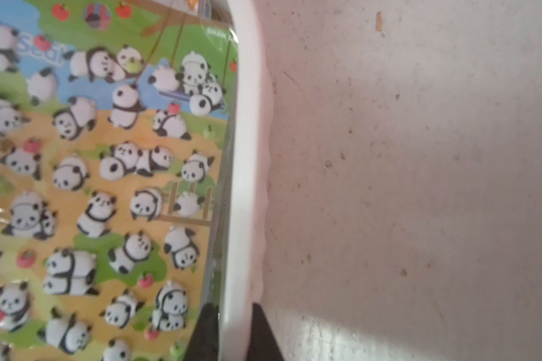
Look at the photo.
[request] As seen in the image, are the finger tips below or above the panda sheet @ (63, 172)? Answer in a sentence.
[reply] The finger tips appear below the panda sheet @ (63, 172) in the image.
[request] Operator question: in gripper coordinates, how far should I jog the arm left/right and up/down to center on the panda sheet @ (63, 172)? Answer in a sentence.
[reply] Shift 0.057 m left and 0.030 m up.
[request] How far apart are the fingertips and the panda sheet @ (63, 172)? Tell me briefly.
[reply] 0.070 m, roughly.
